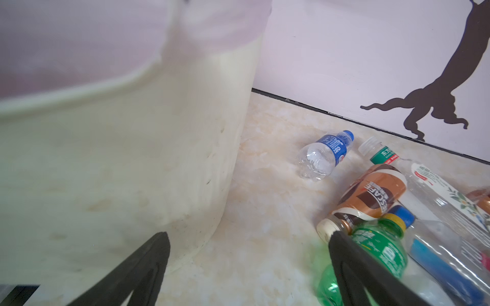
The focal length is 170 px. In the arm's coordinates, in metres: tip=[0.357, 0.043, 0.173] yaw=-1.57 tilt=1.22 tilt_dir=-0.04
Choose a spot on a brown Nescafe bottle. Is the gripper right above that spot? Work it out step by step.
Brown Nescafe bottle: at (373, 192)
Going straight down, the gripper lands at: (230, 285)
Offset right in the image ≈ 0.204 m
Offset up in the image ≈ 0.099 m
Image right, in the arm's axes = (cos(yaw), sin(yaw)) = (cos(-1.57), sin(-1.57)) = (0.001, -1.000)
Image up, in the arm's axes = (-sin(yaw), cos(yaw)) = (1.000, 0.001)
Move = offset right * image right + offset up * image up = 0.204 * (0.001, -1.000) + 0.099 * (1.000, 0.001) = (0.099, -0.204) m
Target = tip + move = (0.357, 0.043) + (0.099, -0.204) = (0.456, -0.161) m
Distance to move = sqrt(0.099^2 + (-0.204)^2) = 0.227 m
Lined up (within 0.02 m)? 0.227 >= 0.02, so no
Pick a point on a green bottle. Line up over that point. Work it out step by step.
Green bottle: at (378, 236)
Going straight down, the gripper lands at: (230, 285)
Offset right in the image ≈ 0.180 m
Offset up in the image ≈ 0.041 m
Image right, in the arm's axes = (cos(yaw), sin(yaw)) = (cos(-1.57), sin(-1.57)) = (0.001, -1.000)
Image up, in the arm's axes = (-sin(yaw), cos(yaw)) = (1.000, 0.001)
Move = offset right * image right + offset up * image up = 0.180 * (0.001, -1.000) + 0.041 * (1.000, 0.001) = (0.041, -0.180) m
Target = tip + move = (0.357, 0.043) + (0.041, -0.180) = (0.398, -0.137) m
Distance to move = sqrt(0.041^2 + (-0.180)^2) = 0.185 m
Lined up before moving (within 0.02 m)? 0.185 >= 0.02, so no
